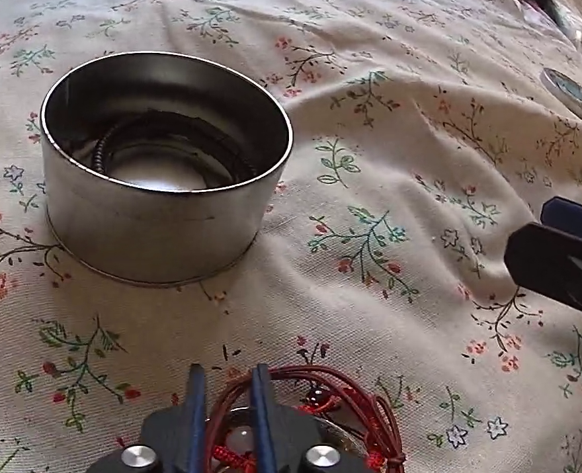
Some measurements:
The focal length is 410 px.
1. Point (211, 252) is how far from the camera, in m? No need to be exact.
0.15 m.
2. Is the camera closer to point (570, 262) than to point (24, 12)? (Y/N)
Y.
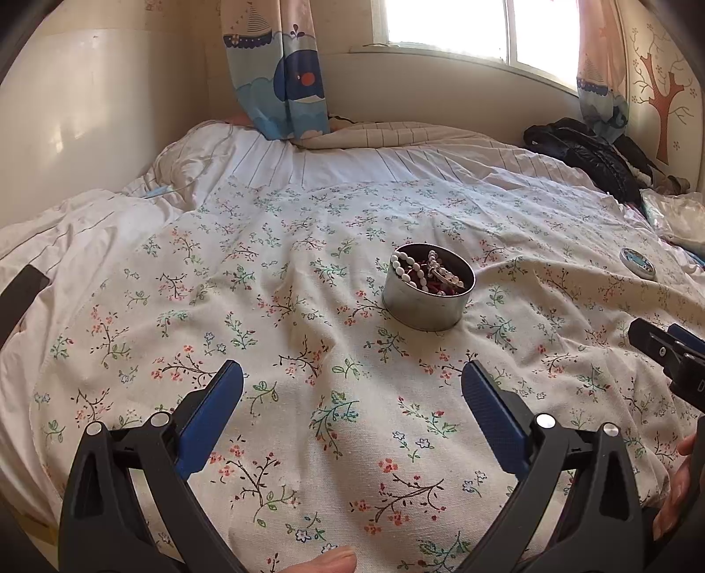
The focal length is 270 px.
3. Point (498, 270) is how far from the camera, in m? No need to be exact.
0.32 m.
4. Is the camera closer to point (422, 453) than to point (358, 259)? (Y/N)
Y.
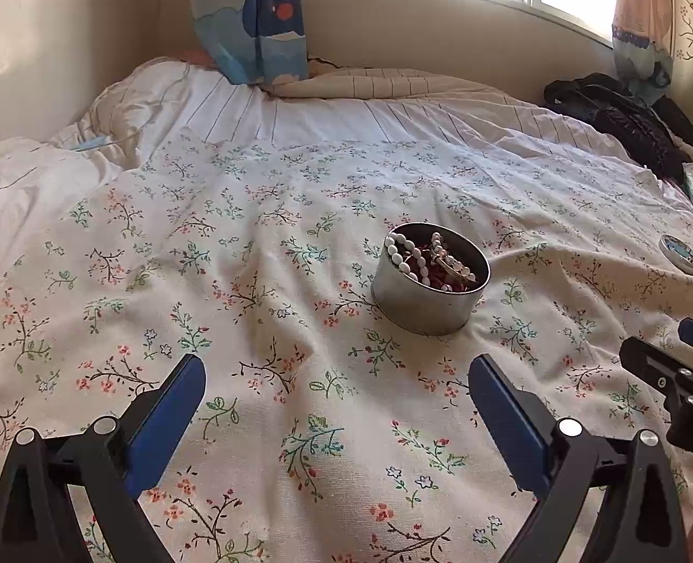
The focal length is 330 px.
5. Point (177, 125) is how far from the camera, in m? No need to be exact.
0.54 m.
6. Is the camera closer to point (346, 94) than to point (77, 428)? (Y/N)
N.
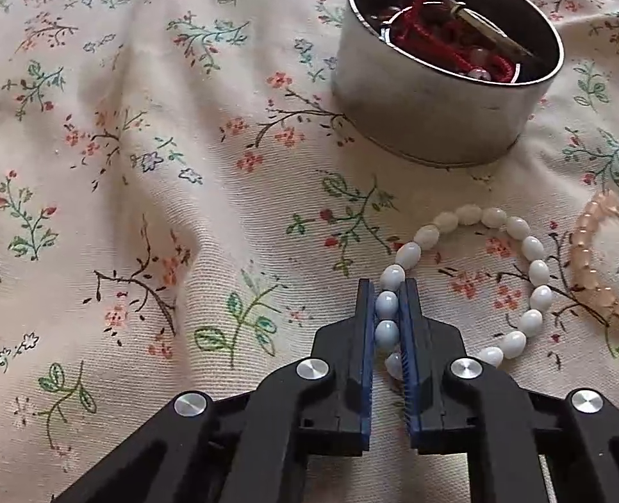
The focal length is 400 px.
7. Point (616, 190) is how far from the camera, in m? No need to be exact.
0.14 m.
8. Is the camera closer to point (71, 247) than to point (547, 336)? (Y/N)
N.
